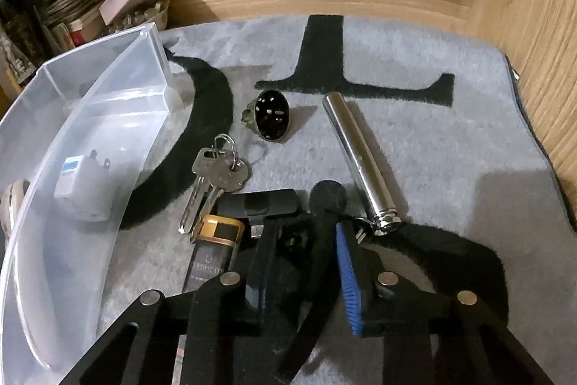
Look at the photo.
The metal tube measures 0.016m across.
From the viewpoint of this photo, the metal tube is 0.132m away.
